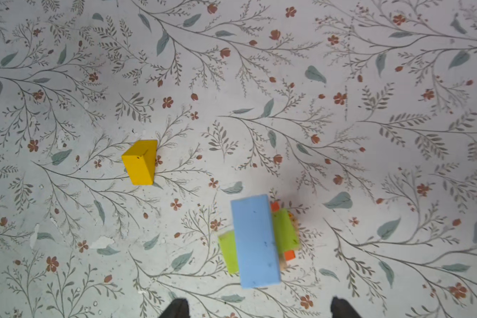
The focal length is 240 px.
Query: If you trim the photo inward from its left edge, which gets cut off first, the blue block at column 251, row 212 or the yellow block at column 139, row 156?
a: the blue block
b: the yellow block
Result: b
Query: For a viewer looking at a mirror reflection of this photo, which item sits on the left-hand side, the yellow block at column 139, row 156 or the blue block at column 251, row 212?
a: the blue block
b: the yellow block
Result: a
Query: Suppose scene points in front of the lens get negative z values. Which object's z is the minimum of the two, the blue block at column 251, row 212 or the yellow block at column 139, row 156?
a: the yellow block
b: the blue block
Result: a
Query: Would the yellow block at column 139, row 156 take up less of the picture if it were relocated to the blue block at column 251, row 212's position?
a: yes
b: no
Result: b
